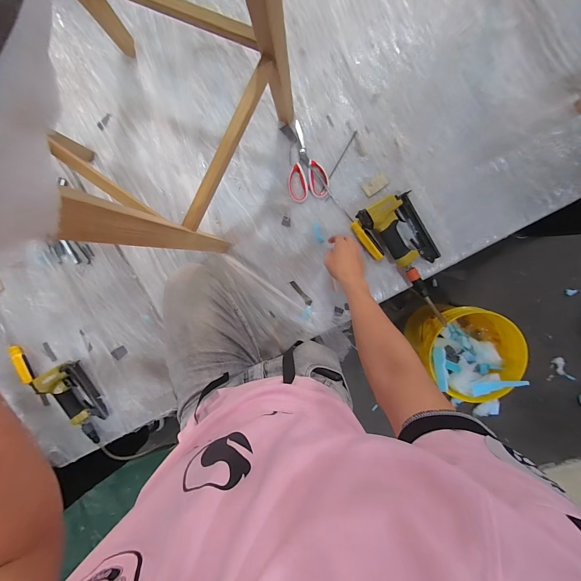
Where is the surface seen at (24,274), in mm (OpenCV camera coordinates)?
(-727, -44, 792)

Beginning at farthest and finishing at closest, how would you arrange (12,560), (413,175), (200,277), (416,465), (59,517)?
1. (413,175)
2. (200,277)
3. (59,517)
4. (12,560)
5. (416,465)

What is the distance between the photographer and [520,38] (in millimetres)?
674

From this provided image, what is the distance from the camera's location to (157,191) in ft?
2.47

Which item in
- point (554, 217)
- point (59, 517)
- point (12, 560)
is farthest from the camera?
point (554, 217)

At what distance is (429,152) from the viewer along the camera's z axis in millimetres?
703

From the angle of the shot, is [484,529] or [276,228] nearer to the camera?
[484,529]

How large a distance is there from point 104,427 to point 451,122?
1216 mm

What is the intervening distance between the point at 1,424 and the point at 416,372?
0.43m

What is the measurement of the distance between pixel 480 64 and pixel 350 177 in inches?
15.11

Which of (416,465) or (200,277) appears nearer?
(416,465)

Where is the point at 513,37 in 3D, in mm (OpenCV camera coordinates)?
(515, -586, 671)

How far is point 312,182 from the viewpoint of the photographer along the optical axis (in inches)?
28.71

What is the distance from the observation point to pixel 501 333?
1.06m

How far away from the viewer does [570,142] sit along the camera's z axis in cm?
68.3

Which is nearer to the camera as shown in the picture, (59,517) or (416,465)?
(416,465)

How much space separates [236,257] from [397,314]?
89.6 cm

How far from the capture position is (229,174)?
0.74 meters

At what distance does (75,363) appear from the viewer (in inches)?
31.64

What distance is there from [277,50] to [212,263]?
1.530 ft

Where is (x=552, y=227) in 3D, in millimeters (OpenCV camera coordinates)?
(933, -224, 1031)

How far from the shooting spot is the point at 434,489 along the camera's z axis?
183 mm
